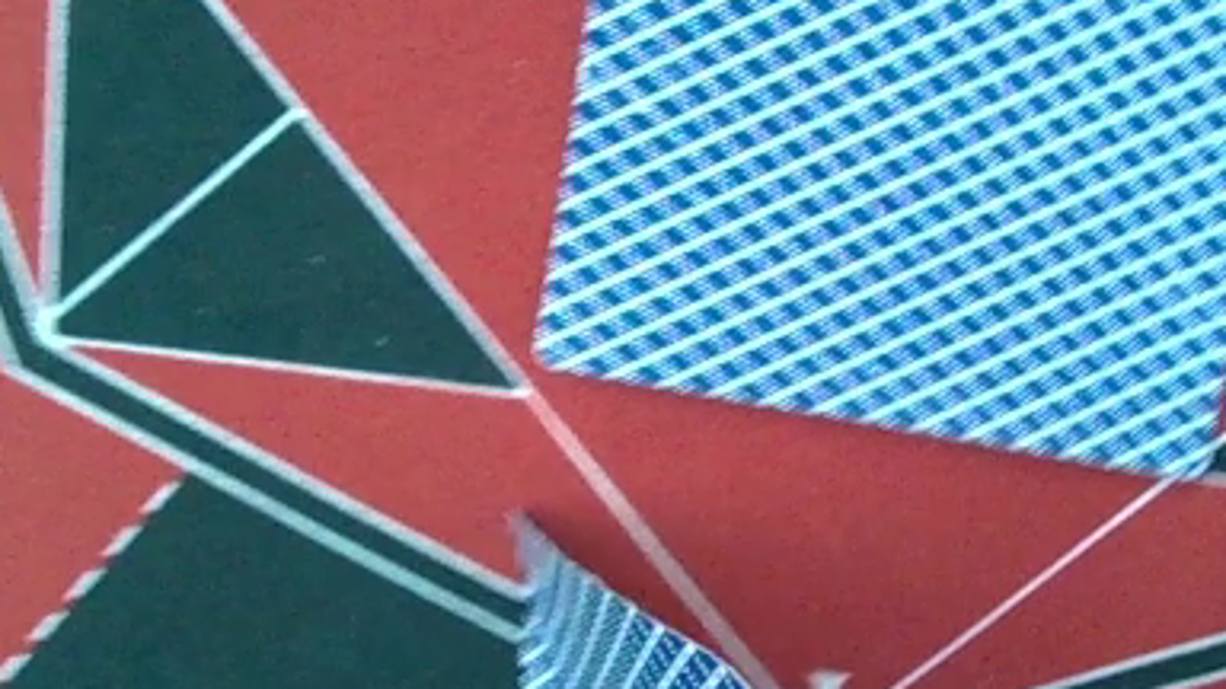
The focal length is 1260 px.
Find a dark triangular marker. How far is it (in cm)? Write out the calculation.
Position in the image: (167, 94)
Edge pixels: (66, 71), (264, 79)
Span in the image = sqrt((264 - 66)**2 + (79 - 71)**2) = 198 px
Actual span ~ 2.3 cm
Depth = focal length * actual span / span in the image = 1260 * 2.3 / 198 = 14.6 cm
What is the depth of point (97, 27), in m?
0.14
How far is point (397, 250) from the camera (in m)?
0.15
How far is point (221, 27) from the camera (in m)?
0.15
